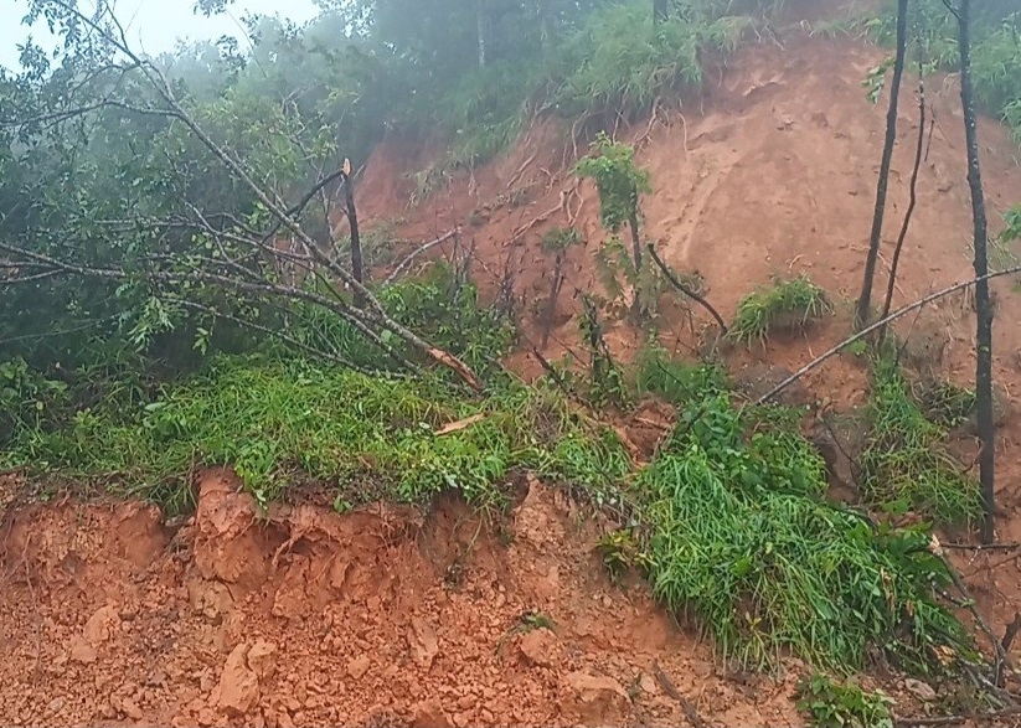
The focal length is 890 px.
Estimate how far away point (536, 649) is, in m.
3.924
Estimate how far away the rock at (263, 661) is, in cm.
385.2
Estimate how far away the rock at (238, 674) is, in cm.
375.4
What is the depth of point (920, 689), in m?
4.012
